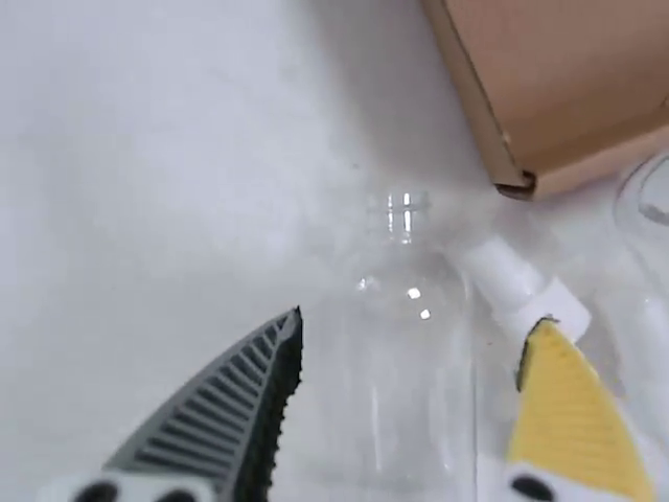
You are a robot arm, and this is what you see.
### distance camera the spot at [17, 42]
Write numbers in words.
One hundred eighty-one millimetres.

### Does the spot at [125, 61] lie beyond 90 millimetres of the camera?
Yes.

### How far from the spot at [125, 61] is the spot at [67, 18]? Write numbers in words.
Twenty-nine millimetres.

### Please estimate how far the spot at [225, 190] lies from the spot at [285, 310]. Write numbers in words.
Forty-eight millimetres.

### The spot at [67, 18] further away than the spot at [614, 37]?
Yes.

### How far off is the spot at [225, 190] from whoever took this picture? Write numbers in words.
One hundred seventy millimetres.

